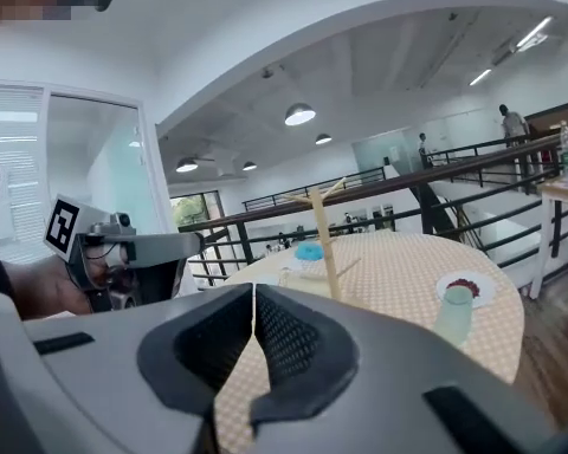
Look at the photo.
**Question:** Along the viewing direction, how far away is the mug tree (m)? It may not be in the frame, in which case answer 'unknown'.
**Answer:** 0.391 m

